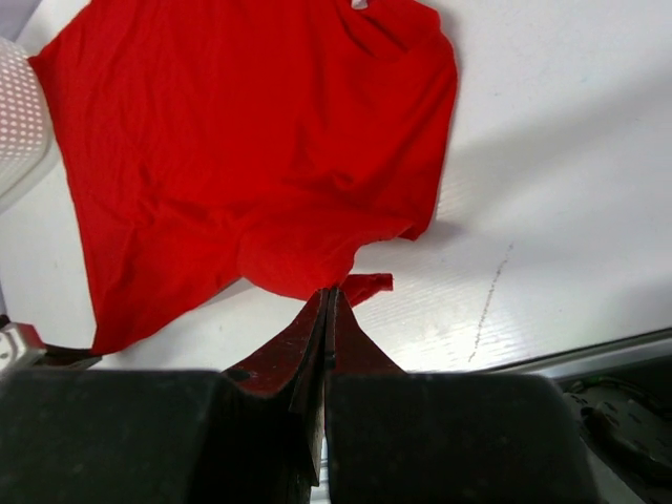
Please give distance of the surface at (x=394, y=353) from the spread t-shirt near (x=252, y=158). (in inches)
9.5 inches
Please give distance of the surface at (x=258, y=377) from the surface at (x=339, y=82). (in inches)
13.5 inches
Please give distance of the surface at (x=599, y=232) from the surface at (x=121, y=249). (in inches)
21.4 inches
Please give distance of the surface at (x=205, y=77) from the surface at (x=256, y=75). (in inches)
3.1 inches
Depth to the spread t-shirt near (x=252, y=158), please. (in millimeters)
428 millimeters
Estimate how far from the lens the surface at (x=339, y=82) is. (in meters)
0.370 meters
